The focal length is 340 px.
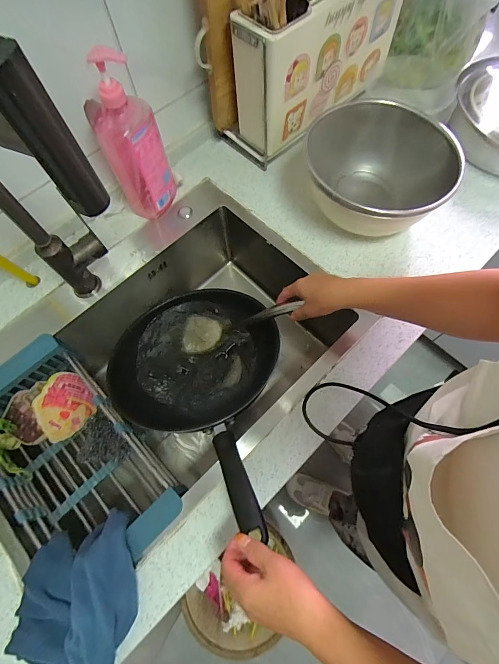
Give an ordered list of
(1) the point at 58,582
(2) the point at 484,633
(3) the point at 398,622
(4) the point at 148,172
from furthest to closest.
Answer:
(3) the point at 398,622 → (4) the point at 148,172 → (1) the point at 58,582 → (2) the point at 484,633

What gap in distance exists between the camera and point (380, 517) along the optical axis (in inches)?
17.09

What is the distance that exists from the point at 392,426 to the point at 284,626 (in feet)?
0.79

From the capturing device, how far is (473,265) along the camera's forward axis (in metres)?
0.61

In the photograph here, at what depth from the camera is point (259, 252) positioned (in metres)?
0.70

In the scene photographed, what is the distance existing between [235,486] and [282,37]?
63.8 cm

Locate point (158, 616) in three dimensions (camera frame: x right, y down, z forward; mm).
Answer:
(-116, 362, 432)

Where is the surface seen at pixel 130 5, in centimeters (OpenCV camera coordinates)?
(-20.4, -56.2, 58.5)

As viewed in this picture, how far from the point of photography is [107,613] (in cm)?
42.0

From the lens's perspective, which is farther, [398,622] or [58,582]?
[398,622]

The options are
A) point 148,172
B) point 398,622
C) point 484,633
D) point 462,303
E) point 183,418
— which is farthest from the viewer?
point 398,622

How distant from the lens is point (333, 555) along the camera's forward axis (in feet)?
3.63

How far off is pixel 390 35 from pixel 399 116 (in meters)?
0.21

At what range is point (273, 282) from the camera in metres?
0.76

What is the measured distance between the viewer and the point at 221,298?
76.1cm

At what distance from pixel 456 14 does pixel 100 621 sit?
1178mm

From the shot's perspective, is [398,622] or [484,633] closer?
[484,633]

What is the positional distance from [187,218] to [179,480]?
0.56 m

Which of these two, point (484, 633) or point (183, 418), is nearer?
point (484, 633)

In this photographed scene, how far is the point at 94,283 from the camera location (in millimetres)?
605

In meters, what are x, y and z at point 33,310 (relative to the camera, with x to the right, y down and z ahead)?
(-0.391, -0.038, 0.617)

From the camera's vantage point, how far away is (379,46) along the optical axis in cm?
66.6

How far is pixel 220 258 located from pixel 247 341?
240mm
